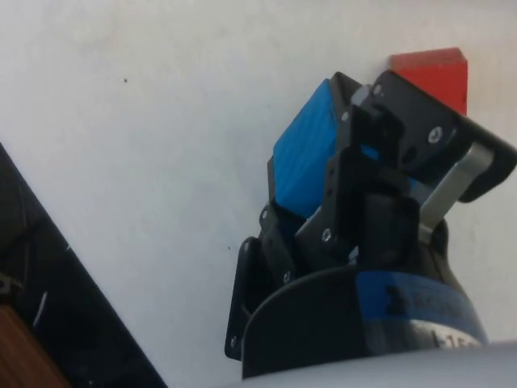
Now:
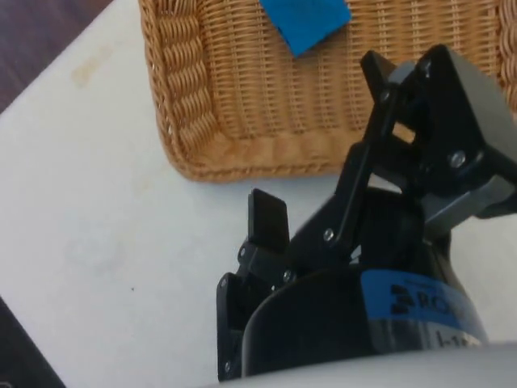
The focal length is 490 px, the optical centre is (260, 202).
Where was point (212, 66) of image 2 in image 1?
out of view
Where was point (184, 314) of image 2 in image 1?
[188, 121]
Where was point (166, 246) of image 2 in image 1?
[178, 32]
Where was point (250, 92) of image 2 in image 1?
out of view
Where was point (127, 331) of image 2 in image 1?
[114, 132]
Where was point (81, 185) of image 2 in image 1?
out of view
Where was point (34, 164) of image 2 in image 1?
out of view
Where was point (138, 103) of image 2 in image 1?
out of view
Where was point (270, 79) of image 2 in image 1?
out of view
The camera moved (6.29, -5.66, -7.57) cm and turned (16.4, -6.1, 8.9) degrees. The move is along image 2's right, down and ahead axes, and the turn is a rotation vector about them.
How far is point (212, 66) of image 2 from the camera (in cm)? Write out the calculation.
Same point in image 1: out of view, so can't triangulate
Estimated depth: about 43.9 cm
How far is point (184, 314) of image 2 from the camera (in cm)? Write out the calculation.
Same point in image 1: (188, 121)
Lens distortion: small
Corrected for the turn = (188, 121) rotated by (-16.4, 6.1, -8.9) degrees = (240, 270)
Disparity in x = 240 - 184 = 56 px
Pixels from centre = 240 - 260 = -20 px
Depth = (focal length * move right - pixels from centre * move ahead) / disparity = (490 * 6.29 - (-20) * (-7.57)) / 56 = (3082.1 - 151.4) / 56 = 2930.7 / 56 = 52.3 cm
